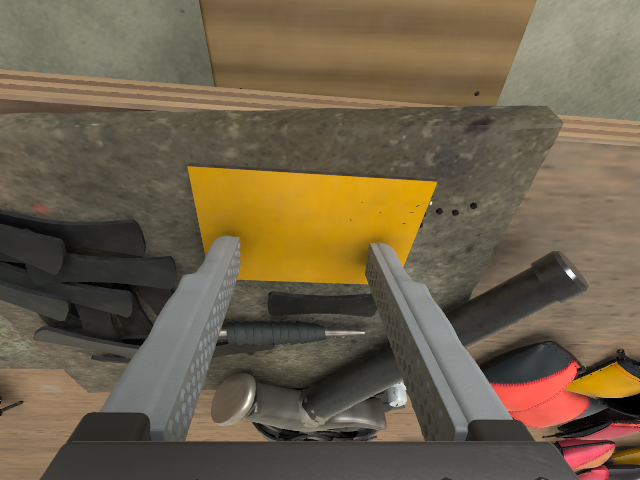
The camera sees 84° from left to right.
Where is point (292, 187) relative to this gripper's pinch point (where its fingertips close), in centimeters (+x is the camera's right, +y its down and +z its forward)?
(-0.4, -2.9, -2.1)

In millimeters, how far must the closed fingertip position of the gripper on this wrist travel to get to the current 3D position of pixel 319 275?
25

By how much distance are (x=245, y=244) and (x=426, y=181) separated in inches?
3.41

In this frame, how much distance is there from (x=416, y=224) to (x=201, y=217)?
97 millimetres

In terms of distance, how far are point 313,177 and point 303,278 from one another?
6.5cm

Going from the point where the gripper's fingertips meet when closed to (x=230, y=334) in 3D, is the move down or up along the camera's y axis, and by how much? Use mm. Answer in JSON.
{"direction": "down", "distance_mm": 49}

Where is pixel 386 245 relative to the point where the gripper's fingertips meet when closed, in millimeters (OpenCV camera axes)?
(38, -5, -4)

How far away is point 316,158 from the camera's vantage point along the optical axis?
0.140 metres

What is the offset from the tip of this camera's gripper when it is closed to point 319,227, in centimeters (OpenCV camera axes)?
(0.7, -1.3, -0.4)

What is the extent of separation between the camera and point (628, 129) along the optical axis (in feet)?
0.579

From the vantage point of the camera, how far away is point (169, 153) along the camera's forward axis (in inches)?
5.37

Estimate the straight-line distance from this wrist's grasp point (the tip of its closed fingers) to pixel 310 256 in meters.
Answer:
0.010

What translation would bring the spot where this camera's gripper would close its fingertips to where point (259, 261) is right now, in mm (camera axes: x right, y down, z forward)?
(-23, 3, 11)

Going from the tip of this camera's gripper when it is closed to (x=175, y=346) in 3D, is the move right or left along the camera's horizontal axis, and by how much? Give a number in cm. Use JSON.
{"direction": "left", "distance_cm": 2.9}

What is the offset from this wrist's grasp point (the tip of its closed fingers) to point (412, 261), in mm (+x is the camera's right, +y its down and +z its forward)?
(55, 4, 18)

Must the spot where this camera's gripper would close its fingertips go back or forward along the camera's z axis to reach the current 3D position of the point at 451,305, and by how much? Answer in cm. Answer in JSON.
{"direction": "forward", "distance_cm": 4.8}

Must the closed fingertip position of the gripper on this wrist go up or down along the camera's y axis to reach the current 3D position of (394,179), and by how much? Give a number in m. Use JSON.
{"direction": "up", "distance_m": 0.032}

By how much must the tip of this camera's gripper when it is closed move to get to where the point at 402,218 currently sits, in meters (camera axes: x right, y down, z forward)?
(0.044, -0.017, -0.007)

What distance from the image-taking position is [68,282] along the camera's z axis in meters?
0.177

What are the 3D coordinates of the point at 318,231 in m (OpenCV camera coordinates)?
(-0.001, -0.004, 0.165)
